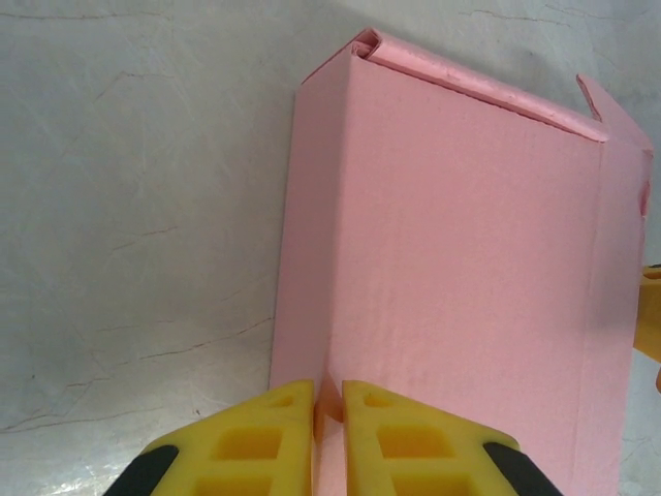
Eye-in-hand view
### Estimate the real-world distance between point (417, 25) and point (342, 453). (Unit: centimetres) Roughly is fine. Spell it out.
Fourteen centimetres

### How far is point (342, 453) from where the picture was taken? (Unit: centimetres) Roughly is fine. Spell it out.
Nine centimetres

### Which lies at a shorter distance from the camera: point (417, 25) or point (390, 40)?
Point (390, 40)

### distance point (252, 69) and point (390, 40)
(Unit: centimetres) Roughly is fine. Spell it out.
Five centimetres

